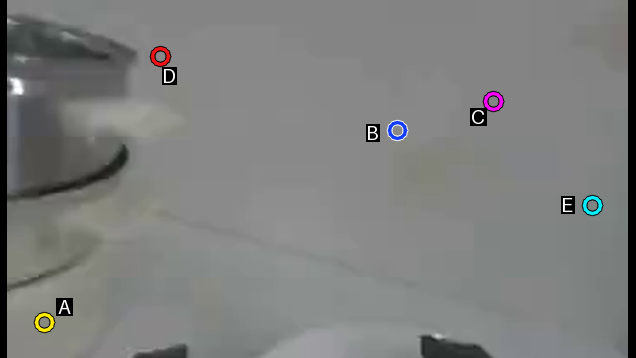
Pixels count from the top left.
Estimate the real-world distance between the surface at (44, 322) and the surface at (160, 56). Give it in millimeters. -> ~445 mm
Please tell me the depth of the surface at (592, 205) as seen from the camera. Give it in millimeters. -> The camera is 654 mm from the surface at (592, 205).
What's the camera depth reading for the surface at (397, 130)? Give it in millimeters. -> 668 mm.
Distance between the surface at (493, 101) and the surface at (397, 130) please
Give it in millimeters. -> Best guess: 108 mm.
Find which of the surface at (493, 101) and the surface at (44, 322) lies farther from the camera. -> The surface at (493, 101), it's more distant.
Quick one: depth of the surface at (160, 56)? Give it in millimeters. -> 696 mm from the camera.
